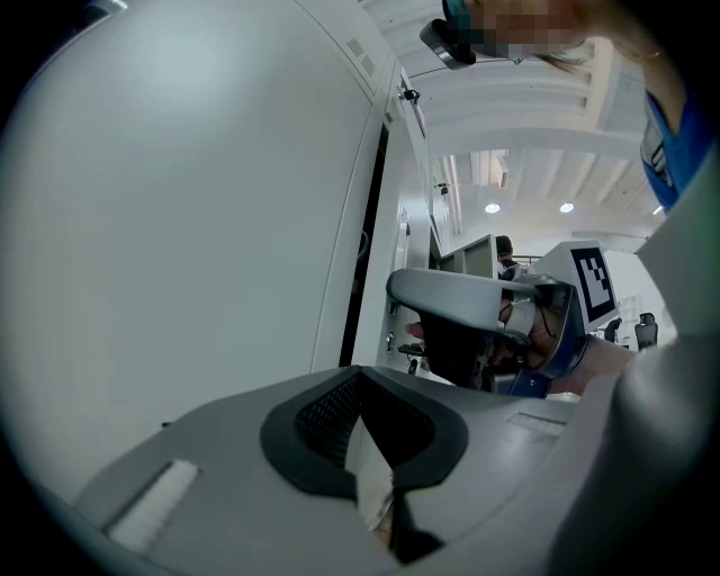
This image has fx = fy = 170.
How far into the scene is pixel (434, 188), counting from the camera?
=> 471 millimeters
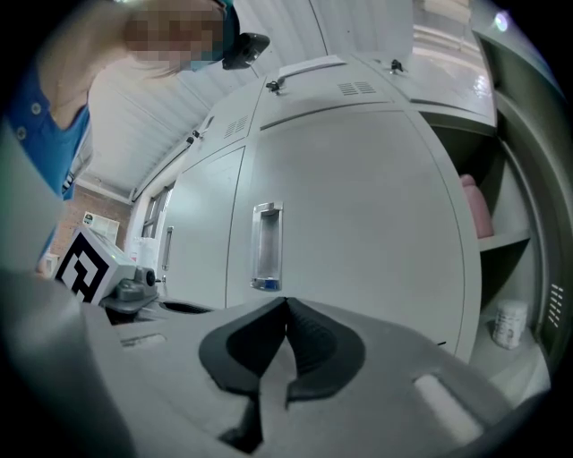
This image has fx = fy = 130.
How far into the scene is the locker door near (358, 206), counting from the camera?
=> 135 millimeters
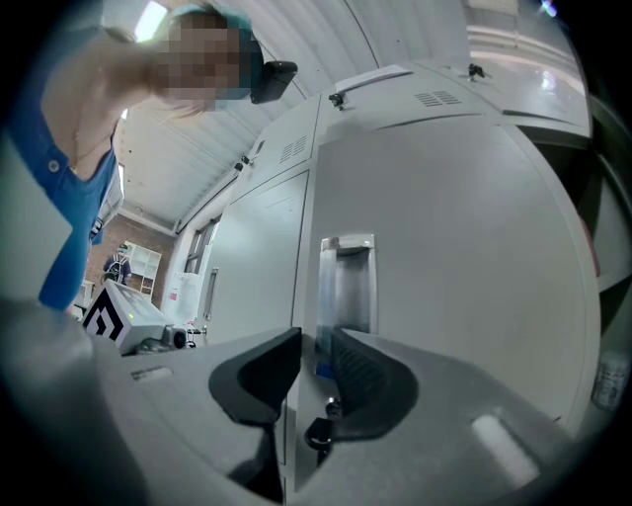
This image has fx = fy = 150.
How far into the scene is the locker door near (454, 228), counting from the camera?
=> 96 millimeters
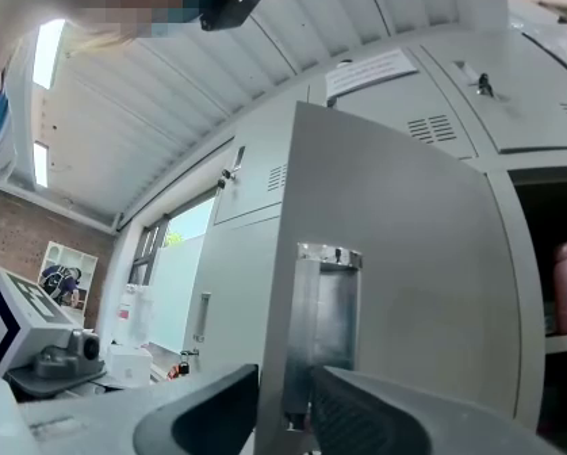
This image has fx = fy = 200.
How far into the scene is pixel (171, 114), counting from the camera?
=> 1853 millimeters
